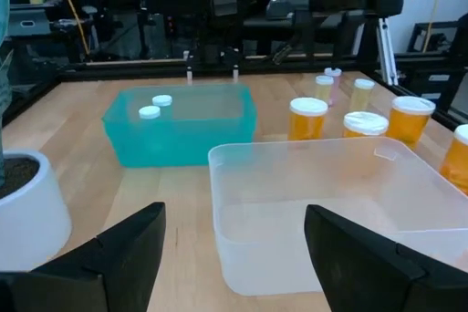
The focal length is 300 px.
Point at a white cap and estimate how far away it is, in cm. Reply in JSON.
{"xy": [366, 123], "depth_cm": 32.6}
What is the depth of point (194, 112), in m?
0.450
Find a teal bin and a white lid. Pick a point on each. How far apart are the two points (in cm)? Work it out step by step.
Teal bin: at (163, 145), depth: about 37.0 cm
White lid: at (412, 105), depth: about 36.6 cm
Gap in the image plane: about 31.6 cm
Depth gap = 37.0 - 36.6 = 0.4 cm
Distance = sqrt(gap in the image plane^2 + depth gap^2) = sqrt(31.6^2 + 0.4^2) = 31.6 cm
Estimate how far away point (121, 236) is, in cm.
7.7
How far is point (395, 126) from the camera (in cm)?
37.6
